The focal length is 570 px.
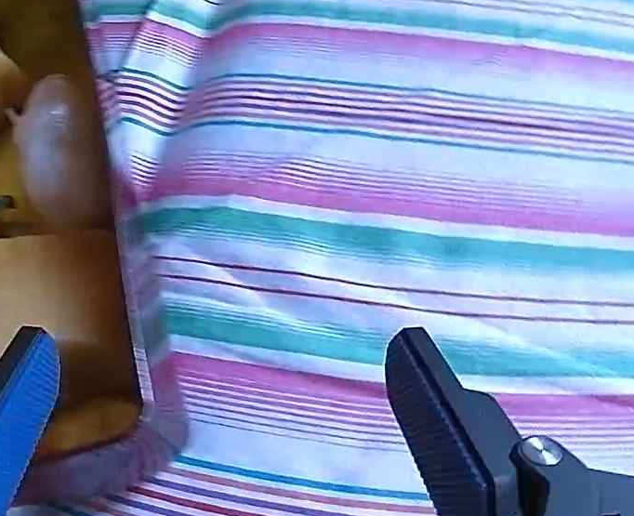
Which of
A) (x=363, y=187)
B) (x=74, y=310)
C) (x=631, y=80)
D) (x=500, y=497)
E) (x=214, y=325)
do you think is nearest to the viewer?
(x=500, y=497)

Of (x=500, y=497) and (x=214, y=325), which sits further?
(x=214, y=325)

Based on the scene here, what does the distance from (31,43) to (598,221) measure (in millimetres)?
318

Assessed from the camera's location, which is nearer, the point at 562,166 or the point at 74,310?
the point at 74,310

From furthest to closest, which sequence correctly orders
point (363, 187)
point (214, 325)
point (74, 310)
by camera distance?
1. point (363, 187)
2. point (214, 325)
3. point (74, 310)

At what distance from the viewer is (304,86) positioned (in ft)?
0.86

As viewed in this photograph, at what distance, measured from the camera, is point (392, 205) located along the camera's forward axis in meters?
0.23

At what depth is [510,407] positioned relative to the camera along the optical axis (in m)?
0.20

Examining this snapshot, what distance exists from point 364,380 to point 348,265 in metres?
0.05

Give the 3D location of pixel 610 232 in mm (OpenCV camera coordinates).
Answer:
(129, -7, 226)

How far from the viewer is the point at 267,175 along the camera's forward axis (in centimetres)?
24.0

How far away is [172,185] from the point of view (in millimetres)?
245

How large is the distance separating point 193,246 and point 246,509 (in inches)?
4.13

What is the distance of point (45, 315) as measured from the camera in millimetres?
170

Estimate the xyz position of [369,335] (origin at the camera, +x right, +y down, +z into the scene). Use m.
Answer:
(0.020, 0.028, 0.209)

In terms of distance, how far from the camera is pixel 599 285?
216mm

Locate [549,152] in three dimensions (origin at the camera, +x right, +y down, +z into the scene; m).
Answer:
(0.108, -0.044, 0.244)

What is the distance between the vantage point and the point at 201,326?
8.30 inches

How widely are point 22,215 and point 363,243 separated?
0.501 feet

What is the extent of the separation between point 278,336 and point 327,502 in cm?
6.4

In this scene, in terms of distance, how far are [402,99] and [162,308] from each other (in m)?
0.14

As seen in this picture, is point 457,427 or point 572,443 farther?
point 572,443

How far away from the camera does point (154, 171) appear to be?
10.00 inches
